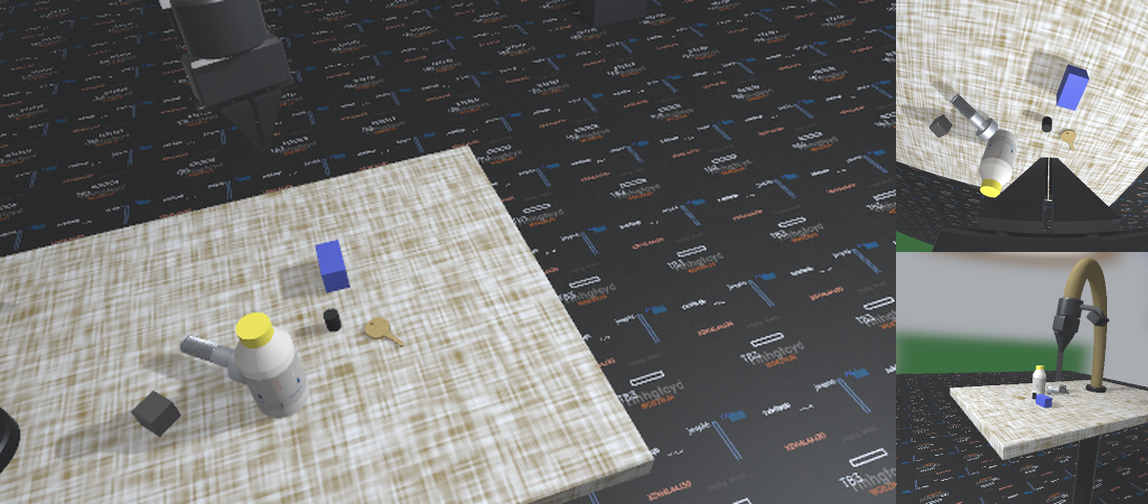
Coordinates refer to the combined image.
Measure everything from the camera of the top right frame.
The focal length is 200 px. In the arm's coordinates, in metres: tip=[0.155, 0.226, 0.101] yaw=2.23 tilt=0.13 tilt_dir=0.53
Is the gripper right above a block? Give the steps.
Block: at (1072, 87)
Where the gripper would land: (1052, 62)
Gap right in the picture ≈ 0.026 m
Gap up in the picture ≈ -0.022 m
Picture right, in the arm's axes = (cos(yaw), sin(yaw)) = (cos(2.23), sin(2.23)) = (-0.612, 0.790)
Picture up, in the arm's axes = (-sin(yaw), cos(yaw)) = (-0.790, -0.612)
Move = gap right × picture right + gap up × picture up = 0.026 × (-0.612, 0.790) + (-0.022) × (-0.790, -0.612) = (0.001, 0.034) m
Target = tip + move = (0.155, 0.226) + (0.001, 0.034) = (0.156, 0.260) m
Length of the move = √(0.001² + 0.034²) = 0.034 m
Lined up (within 0.02 m)? 0.034 ≥ 0.02, so no
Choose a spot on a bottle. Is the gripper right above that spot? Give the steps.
Bottle: at (997, 162)
Where the gripper would land: (1052, 62)
Gap right in the picture ≈ -0.077 m
Gap up in the picture ≈ -0.125 m
Picture right, in the arm's axes = (cos(yaw), sin(yaw)) = (cos(2.23), sin(2.23)) = (-0.612, 0.790)
Picture up, in the arm's axes = (-sin(yaw), cos(yaw)) = (-0.790, -0.612)
Move = gap right × picture right + gap up × picture up = -0.077 × (-0.612, 0.790) + (-0.125) × (-0.790, -0.612) = (0.146, 0.016) m
Target = tip + move = (0.155, 0.226) + (0.146, 0.016) = (0.301, 0.242) m
Length of the move = √(0.146² + 0.016²) = 0.147 m
Lined up (within 0.02 m)? 0.147 ≥ 0.02, so no
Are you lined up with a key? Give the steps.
Key: at (1069, 137)
Where the gripper would land: (1052, 62)
Gap right in the picture ≈ 0.031 m
Gap up in the picture ≈ -0.133 m
Picture right, in the arm's axes = (cos(yaw), sin(yaw)) = (cos(2.23), sin(2.23)) = (-0.612, 0.790)
Picture up, in the arm's axes = (-sin(yaw), cos(yaw)) = (-0.790, -0.612)
Move = gap right × picture right + gap up × picture up = 0.031 × (-0.612, 0.790) + (-0.133) × (-0.790, -0.612) = (0.086, 0.106) m
Target = tip + move = (0.155, 0.226) + (0.086, 0.106) = (0.241, 0.332) m
Length of the move = √(0.086² + 0.106²) = 0.136 m
Lined up (within 0.02 m)? 0.136 ≥ 0.02, so no
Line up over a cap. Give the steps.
Cap: at (1046, 124)
Where the gripper would land: (1052, 62)
Gap right in the picture ≈ -0.006 m
Gap up in the picture ≈ -0.093 m
Picture right, in the arm's axes = (cos(yaw), sin(yaw)) = (cos(2.23), sin(2.23)) = (-0.612, 0.790)
Picture up, in the arm's axes = (-sin(yaw), cos(yaw)) = (-0.790, -0.612)
Move = gap right × picture right + gap up × picture up = -0.006 × (-0.612, 0.790) + (-0.093) × (-0.790, -0.612) = (0.077, 0.052) m
Target = tip + move = (0.155, 0.226) + (0.077, 0.052) = (0.232, 0.278) m
Length of the move = √(0.077² + 0.052²) = 0.093 m
Lined up before the move (within 0.02 m)? 0.093 ≥ 0.02, so no
